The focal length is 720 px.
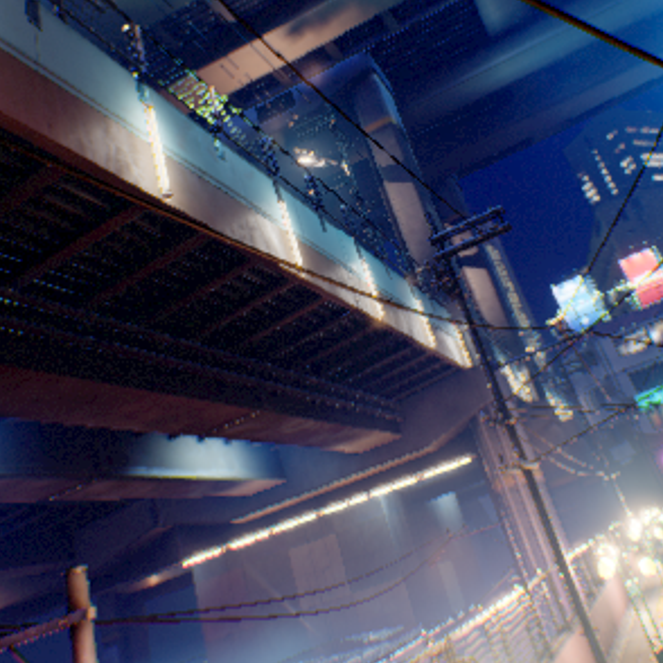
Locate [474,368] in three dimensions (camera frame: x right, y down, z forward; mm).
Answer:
(5745, 1309, 29235)

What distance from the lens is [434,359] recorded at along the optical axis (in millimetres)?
27444

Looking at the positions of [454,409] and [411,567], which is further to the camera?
[411,567]

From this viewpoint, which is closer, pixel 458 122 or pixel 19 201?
pixel 19 201

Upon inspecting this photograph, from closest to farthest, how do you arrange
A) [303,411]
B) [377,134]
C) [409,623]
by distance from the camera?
[303,411] → [377,134] → [409,623]

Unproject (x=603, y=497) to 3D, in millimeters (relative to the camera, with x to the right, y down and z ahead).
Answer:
(19170, 11232, 52751)

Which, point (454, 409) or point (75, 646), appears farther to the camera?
point (454, 409)

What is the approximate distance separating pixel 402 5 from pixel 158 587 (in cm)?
4010

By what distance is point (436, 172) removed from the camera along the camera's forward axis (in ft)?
148

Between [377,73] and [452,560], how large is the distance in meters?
30.4

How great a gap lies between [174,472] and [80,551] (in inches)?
527

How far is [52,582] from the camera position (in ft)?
118

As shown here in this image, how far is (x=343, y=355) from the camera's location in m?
23.2

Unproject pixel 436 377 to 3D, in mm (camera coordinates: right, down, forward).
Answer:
(4211, 1657, 29291)

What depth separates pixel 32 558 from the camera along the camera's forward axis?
1311 inches

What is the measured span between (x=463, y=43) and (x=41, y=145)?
31.2m

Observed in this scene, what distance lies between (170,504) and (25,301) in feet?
74.7

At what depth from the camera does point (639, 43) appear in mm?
39387

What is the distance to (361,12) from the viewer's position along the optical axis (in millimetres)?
27770

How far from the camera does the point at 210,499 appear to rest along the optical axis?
109 feet

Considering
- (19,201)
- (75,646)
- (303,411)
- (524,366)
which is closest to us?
(75,646)

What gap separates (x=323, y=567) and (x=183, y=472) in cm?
1832

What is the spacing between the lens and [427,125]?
3942 cm
